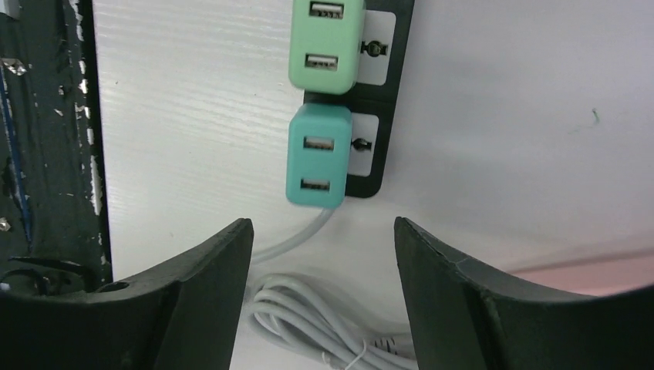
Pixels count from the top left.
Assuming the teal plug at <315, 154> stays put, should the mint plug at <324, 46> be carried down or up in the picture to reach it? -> down
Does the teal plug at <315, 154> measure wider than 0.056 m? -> no
